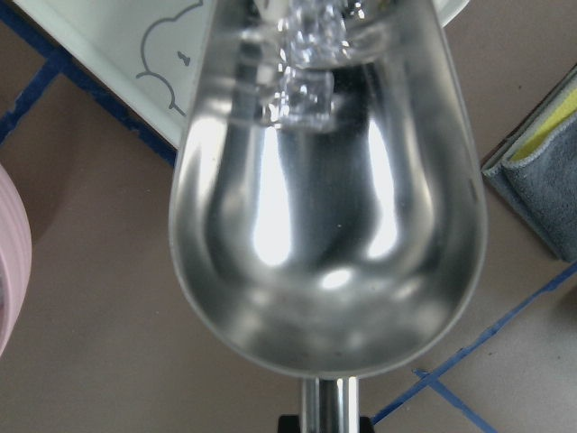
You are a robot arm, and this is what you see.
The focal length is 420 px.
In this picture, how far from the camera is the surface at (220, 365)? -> Approximately 0.359 meters
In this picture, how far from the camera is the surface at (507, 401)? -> Approximately 0.413 meters
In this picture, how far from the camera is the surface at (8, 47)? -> Approximately 0.252 meters
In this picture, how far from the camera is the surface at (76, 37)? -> Approximately 0.250 meters
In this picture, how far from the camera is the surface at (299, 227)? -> Approximately 0.147 meters
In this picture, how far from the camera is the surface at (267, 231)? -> Approximately 0.147 meters
